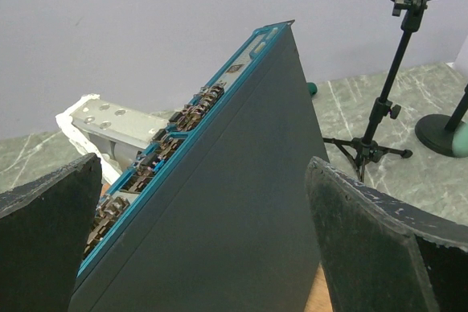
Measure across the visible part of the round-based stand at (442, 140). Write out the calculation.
Actual size ≈ 9.8 cm
Edge pixels: (426, 115), (453, 157)
Size in pixels = sqrt((453 - 426)^2 + (157 - 115)^2) = 50 px
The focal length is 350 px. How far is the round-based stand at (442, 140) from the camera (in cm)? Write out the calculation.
Distance = focal length * actual size / size in pixels = 350 * 9.8 / 50 = 68.6 cm
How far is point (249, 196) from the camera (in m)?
0.319
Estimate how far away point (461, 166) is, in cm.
61.7
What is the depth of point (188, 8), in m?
0.621
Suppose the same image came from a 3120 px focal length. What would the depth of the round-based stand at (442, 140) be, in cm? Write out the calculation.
Distance = focal length * actual size / size in pixels = 3120 * 9.8 / 50 = 611.5 cm
